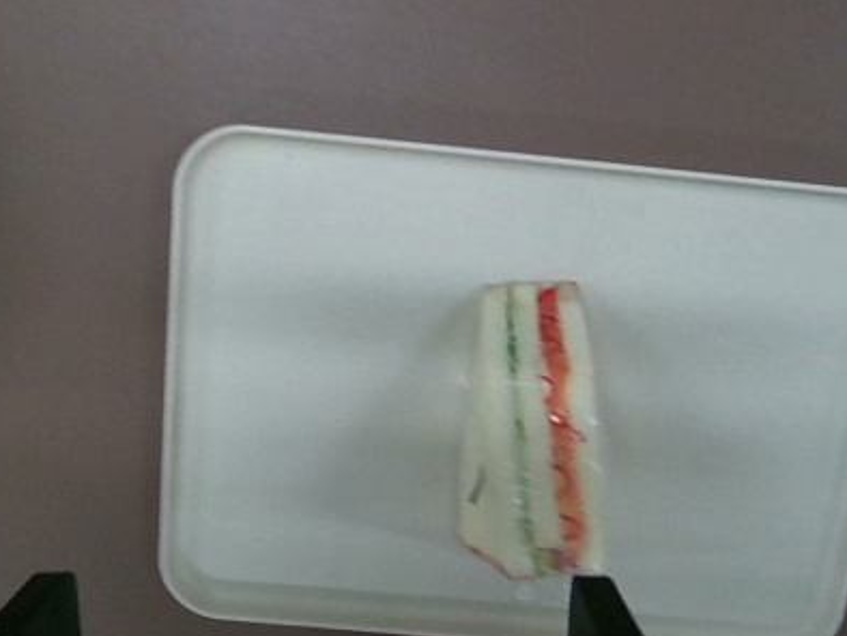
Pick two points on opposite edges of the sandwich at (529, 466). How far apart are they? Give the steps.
True size ~ 14.6 cm
Opposite edges: (526, 282), (532, 576)
Size in pixels = sqrt((532 - 526)**2 + (576 - 282)**2) = 294 px
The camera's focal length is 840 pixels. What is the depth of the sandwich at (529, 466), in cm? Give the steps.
Depth = focal length * true size / size in pixels = 840 * 14.6 / 294 = 41.7 cm
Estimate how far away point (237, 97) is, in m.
0.406
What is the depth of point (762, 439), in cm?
44.6
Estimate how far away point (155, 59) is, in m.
0.402
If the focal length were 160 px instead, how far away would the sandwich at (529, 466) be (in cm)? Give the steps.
Depth = focal length * true size / size in pixels = 160 * 14.6 / 294 = 7.9 cm
